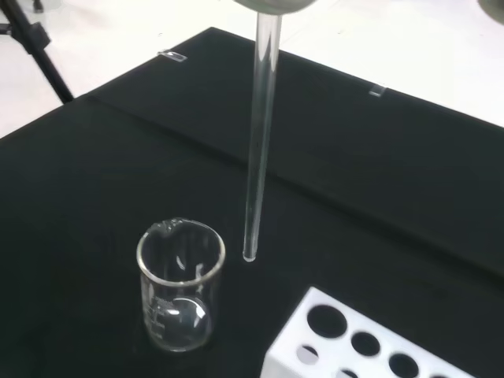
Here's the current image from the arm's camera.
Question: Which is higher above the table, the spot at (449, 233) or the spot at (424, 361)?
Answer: The spot at (424, 361)

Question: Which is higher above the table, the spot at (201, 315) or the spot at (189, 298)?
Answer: The spot at (189, 298)

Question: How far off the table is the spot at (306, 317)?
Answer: 86 mm

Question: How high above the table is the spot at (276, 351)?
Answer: 86 mm

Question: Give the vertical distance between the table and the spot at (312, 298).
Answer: 84 mm

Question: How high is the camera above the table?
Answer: 383 mm

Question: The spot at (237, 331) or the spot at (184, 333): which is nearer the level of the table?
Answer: The spot at (237, 331)

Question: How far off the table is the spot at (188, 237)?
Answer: 86 mm

